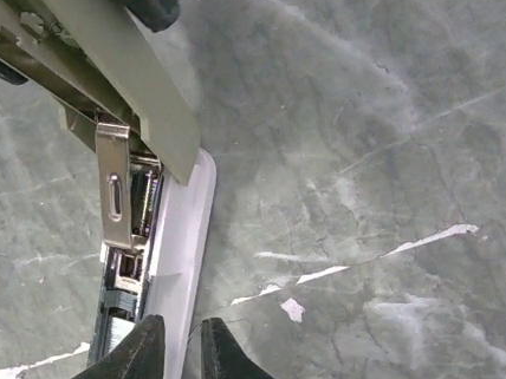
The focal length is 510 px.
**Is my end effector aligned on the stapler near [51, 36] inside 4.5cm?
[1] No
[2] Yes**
1

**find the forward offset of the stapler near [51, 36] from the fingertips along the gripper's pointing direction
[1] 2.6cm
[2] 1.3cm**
1

